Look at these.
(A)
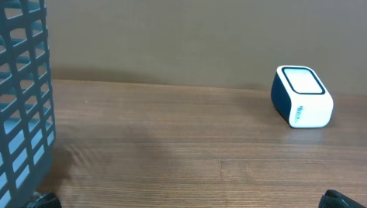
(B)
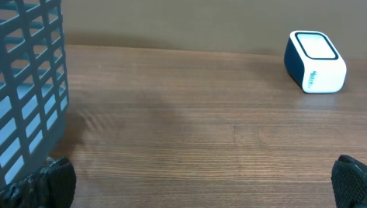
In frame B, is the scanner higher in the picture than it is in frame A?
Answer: yes
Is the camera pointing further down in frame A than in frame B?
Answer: no
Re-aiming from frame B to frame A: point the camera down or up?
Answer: up
